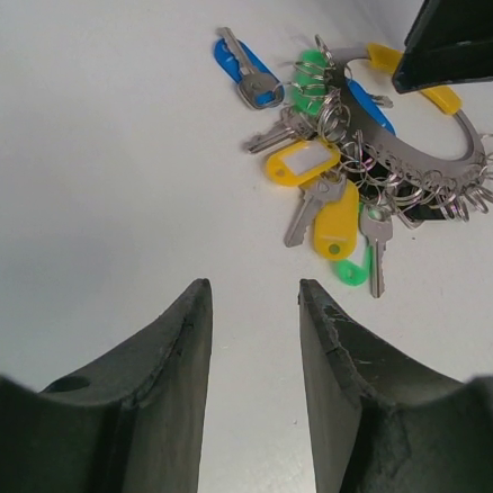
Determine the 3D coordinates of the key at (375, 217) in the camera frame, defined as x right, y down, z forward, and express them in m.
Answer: (0.064, -0.009, 0.276)
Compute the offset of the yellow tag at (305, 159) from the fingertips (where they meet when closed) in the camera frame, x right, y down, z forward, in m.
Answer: (0.026, -0.058, 0.116)
